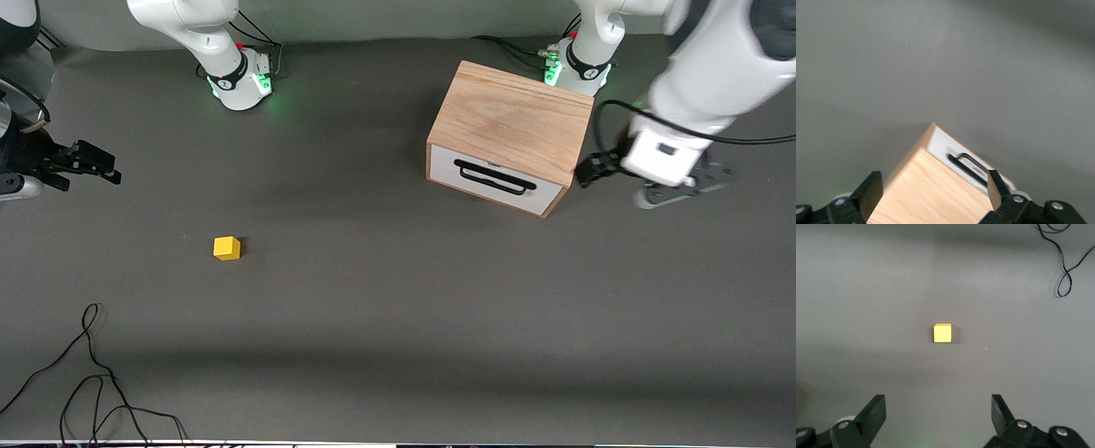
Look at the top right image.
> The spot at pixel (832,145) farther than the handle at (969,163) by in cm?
15.4
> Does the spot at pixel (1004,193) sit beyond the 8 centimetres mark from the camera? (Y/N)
Y
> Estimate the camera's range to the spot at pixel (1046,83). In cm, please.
53.5
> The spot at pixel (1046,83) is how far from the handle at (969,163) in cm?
33.0
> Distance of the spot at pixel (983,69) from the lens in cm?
53.6
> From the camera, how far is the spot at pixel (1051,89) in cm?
53.8
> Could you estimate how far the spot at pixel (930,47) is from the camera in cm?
53.0
